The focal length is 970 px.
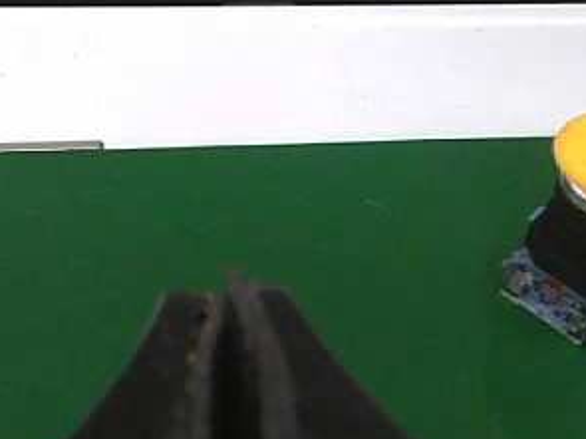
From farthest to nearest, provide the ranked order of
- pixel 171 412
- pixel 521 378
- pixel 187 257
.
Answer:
pixel 187 257 → pixel 521 378 → pixel 171 412

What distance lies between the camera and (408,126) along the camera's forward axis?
1.690ft

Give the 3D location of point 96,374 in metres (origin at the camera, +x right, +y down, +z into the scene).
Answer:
(-0.065, 0.051, 0.326)

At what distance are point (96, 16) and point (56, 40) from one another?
31 mm

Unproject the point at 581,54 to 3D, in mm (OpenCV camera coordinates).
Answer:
(163, -94, 562)

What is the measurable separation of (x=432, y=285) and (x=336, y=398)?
27.3 cm

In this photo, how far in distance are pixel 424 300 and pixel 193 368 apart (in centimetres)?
26.5

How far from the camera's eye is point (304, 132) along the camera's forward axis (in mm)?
506

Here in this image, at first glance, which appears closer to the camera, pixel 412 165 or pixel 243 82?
pixel 412 165

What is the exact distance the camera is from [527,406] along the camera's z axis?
33.1 centimetres

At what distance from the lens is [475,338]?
347mm

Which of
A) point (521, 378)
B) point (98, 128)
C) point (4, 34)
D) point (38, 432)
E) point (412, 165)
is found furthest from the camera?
point (4, 34)

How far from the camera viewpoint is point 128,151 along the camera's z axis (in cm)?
39.1

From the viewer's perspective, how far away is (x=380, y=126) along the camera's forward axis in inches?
20.21

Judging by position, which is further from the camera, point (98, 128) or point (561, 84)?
point (561, 84)

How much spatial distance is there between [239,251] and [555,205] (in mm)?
112

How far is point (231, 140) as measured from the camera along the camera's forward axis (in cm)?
49.7

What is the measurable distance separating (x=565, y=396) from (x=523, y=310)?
3.4 cm

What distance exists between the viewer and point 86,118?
0.498m

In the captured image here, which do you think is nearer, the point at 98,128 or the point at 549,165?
the point at 549,165

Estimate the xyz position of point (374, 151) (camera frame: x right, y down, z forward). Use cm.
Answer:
(3.3, -2.8, 40.2)

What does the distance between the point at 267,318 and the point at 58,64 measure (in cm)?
44.5

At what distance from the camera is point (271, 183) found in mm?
386
